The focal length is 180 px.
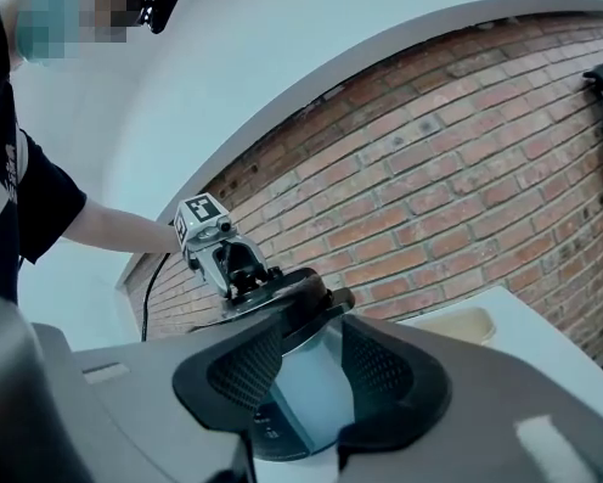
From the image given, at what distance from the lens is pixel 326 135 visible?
1.625ft

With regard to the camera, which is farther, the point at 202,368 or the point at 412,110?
the point at 412,110

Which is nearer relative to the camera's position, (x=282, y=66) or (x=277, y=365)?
(x=277, y=365)

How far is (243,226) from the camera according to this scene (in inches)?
26.77

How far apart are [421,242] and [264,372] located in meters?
0.466

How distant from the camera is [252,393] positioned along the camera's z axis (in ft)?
0.245

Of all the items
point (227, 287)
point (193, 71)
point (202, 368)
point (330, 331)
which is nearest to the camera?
point (202, 368)

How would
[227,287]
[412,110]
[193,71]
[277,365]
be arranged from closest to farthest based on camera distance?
1. [277,365]
2. [227,287]
3. [412,110]
4. [193,71]

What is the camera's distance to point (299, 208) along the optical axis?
22.16 inches

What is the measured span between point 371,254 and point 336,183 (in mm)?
225

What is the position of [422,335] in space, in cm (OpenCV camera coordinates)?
(5.7, 4.5, 7.3)

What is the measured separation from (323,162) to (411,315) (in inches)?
19.75

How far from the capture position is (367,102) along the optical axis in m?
0.425

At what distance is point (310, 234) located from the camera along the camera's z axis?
21.82 inches

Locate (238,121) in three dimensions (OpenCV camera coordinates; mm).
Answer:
(-190, -355, 468)

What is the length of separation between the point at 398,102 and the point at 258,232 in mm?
605

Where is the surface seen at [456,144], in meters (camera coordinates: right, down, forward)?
(0.391, -0.240, 0.339)

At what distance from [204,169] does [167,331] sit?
134.5 centimetres

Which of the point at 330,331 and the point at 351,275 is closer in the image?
the point at 330,331

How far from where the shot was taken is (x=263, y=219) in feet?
2.079

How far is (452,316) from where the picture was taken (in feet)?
1.054

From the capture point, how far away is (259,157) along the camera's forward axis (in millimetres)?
616

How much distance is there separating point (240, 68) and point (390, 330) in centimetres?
76.7
